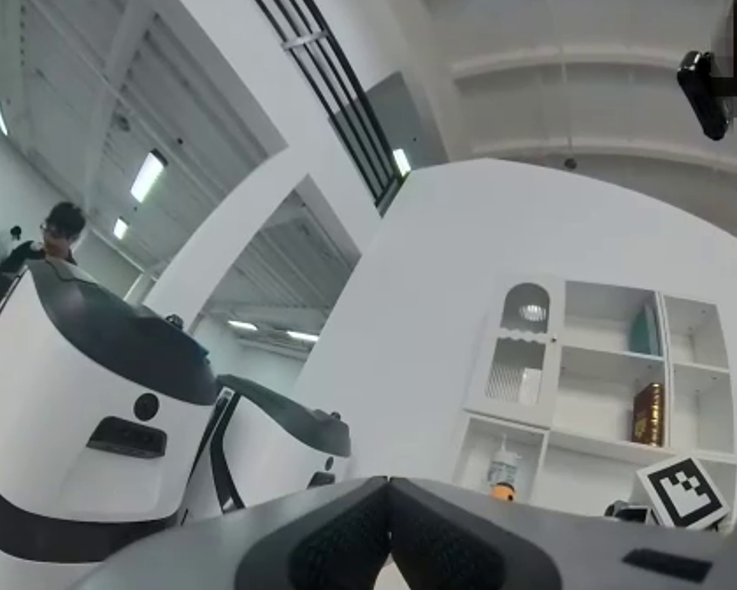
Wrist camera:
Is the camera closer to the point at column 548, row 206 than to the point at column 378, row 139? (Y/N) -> Y
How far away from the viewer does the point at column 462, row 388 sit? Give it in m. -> 1.11
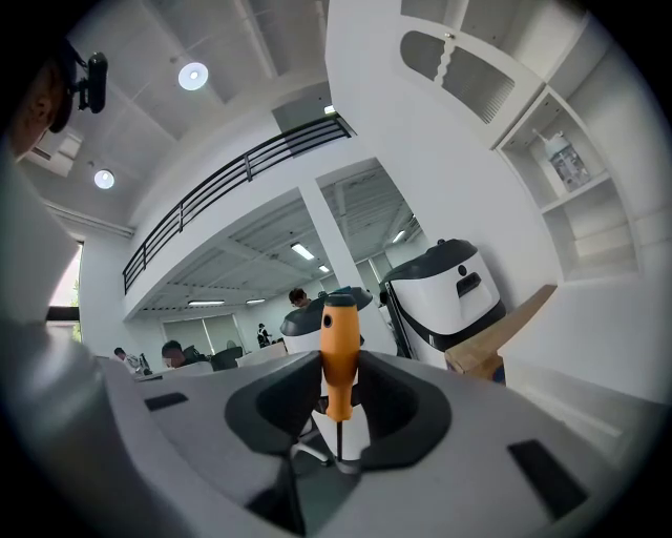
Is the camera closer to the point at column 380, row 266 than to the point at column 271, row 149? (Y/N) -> N
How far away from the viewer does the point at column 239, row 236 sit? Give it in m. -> 2.48
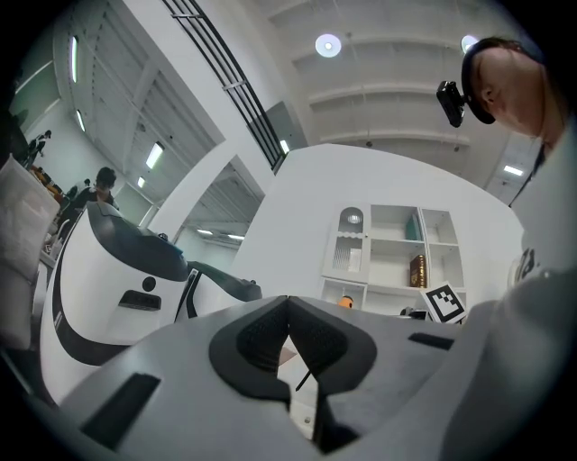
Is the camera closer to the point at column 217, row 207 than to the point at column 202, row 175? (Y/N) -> N
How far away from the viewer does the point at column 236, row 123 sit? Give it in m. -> 1.47
